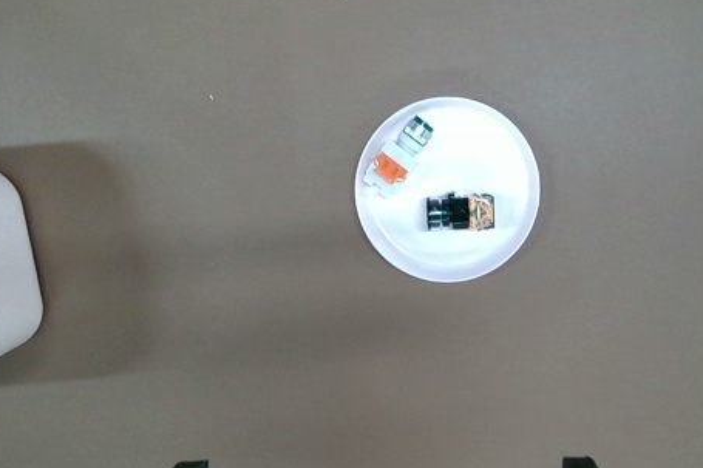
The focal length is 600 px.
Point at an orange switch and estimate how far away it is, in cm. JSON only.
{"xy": [461, 212], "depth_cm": 60.5}
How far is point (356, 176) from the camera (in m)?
0.616
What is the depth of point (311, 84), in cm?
60.4
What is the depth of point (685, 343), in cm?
63.1
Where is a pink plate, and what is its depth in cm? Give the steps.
Location: (507, 227)
Edges: (354, 190), (539, 190)
Apparent size = 539 - 354 = 185 px
Physical size ≈ 18.6 cm
Distance from the camera = focal length · physical size / apparent size = 600 · 18.6 / 185 = 60.3 cm
